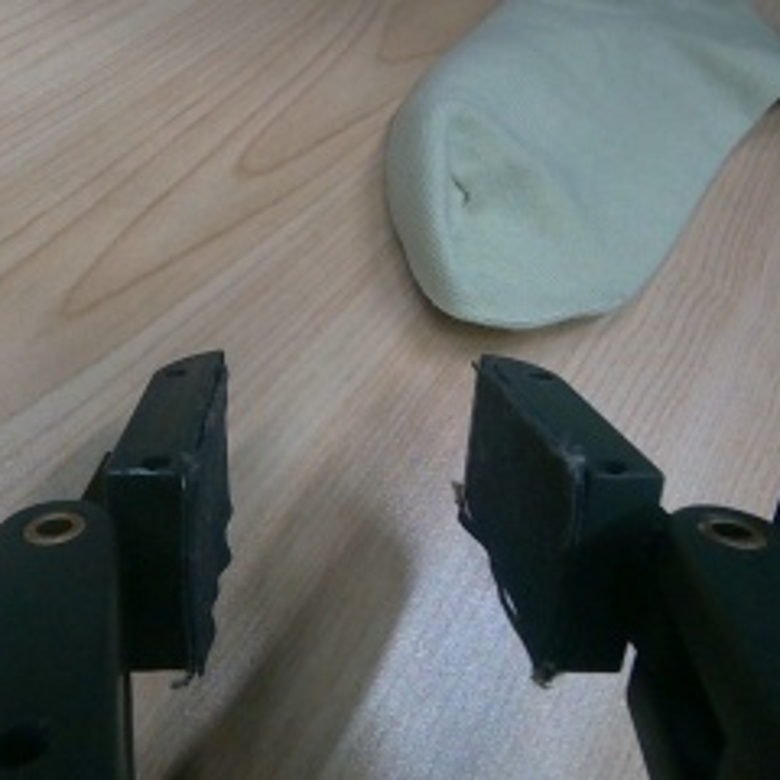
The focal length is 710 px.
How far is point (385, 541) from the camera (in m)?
0.115
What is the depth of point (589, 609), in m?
0.074
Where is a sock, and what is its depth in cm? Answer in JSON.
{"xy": [570, 125], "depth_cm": 17.3}
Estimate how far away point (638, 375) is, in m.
0.146
